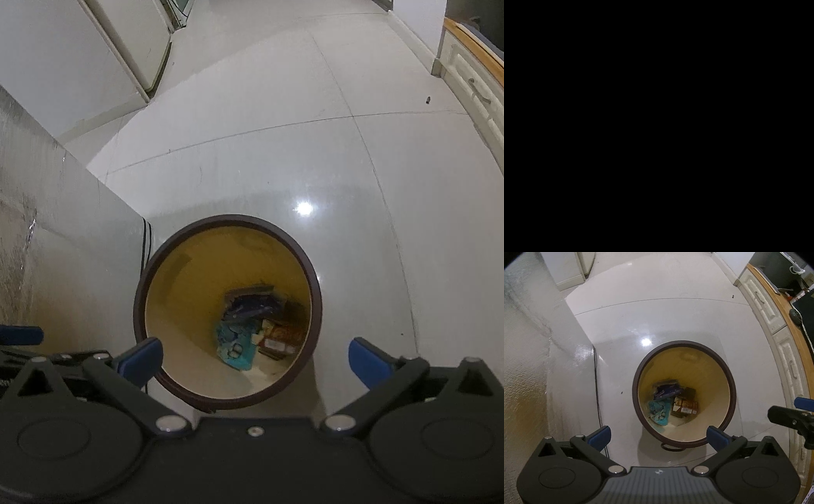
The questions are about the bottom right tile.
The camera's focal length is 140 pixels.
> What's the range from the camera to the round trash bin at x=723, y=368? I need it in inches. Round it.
13 in.
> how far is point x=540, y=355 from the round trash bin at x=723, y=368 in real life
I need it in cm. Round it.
Best guess: 39 cm.
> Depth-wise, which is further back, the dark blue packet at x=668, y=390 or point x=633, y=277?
Looks like point x=633, y=277.
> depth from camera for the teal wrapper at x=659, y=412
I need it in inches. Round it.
20 in, roughly.
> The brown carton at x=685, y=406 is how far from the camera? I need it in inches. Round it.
Roughly 20 in from the viewpoint.
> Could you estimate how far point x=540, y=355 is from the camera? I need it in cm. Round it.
Approximately 17 cm.
